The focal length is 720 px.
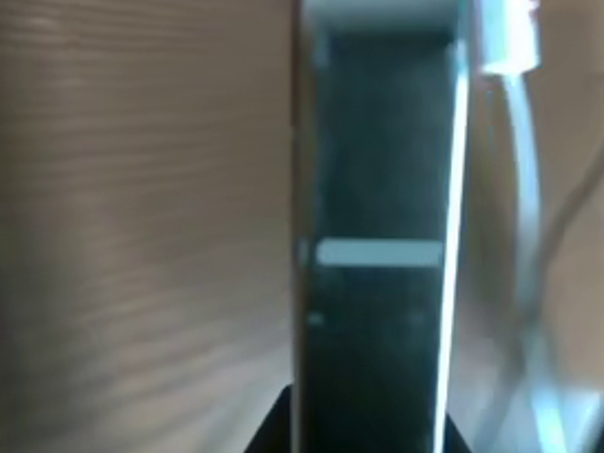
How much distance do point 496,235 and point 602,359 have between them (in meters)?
0.435

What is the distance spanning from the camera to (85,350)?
0.654ft

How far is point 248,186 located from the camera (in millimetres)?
261

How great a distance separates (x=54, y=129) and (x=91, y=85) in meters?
0.018

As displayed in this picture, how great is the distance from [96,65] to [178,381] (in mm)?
99

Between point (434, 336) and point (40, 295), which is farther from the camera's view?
point (40, 295)

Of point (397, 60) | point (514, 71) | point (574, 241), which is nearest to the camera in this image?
point (397, 60)

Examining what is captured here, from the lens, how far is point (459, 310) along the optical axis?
1.453 ft

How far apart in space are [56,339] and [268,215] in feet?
0.331

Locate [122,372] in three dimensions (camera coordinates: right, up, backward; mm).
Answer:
(-50, -41, -211)

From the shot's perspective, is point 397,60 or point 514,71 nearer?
point 397,60

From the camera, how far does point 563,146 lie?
0.702 meters

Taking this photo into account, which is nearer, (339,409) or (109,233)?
(339,409)

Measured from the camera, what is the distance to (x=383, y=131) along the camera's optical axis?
0.054 m

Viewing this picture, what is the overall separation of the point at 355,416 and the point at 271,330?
0.702ft

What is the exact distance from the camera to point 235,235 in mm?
255

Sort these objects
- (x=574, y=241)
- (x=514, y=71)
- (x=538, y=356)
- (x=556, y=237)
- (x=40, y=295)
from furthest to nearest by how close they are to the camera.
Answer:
(x=574, y=241)
(x=556, y=237)
(x=538, y=356)
(x=514, y=71)
(x=40, y=295)

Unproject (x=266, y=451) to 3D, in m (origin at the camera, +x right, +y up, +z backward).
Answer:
(-0.003, -0.023, -0.075)

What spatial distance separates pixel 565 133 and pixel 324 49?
719 millimetres

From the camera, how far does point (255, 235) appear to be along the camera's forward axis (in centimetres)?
26.5

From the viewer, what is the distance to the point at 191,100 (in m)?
0.236

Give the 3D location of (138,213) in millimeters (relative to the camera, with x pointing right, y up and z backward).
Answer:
(-47, 4, -216)

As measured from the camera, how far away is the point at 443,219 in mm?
56
